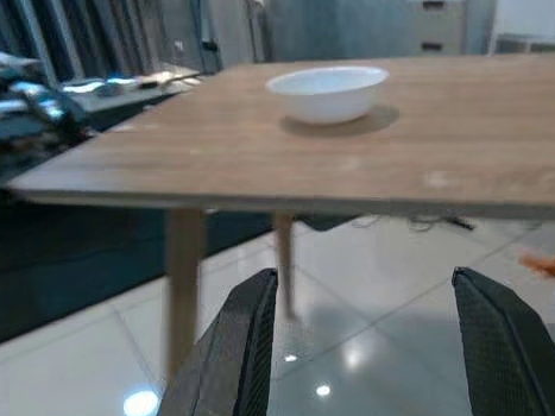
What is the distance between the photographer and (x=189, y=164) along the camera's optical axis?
1.535ft

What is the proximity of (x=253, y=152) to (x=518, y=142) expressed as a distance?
24.9 centimetres

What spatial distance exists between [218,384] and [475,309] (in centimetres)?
4.9

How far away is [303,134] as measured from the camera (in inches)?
20.12

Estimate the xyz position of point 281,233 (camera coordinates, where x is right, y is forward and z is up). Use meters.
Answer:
(0.009, 1.051, -0.055)

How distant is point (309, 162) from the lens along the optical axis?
0.44 metres

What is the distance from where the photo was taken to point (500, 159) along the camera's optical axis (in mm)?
394

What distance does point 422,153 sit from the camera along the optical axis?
1.399 ft

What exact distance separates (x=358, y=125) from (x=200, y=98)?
30.0cm

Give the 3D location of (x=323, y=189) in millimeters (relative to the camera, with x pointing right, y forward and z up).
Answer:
(37, 384, 15)

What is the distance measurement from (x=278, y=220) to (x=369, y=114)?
51.2 centimetres

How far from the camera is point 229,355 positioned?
7.4cm

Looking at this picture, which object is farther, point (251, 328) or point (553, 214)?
point (553, 214)

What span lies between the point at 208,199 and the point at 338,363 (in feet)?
2.31

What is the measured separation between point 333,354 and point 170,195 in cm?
71.8

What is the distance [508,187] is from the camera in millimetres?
350

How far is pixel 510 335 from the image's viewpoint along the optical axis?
0.07 meters

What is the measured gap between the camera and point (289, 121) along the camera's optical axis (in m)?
0.56

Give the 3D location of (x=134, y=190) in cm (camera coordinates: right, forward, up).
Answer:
(-12.4, 43.4, 1.5)
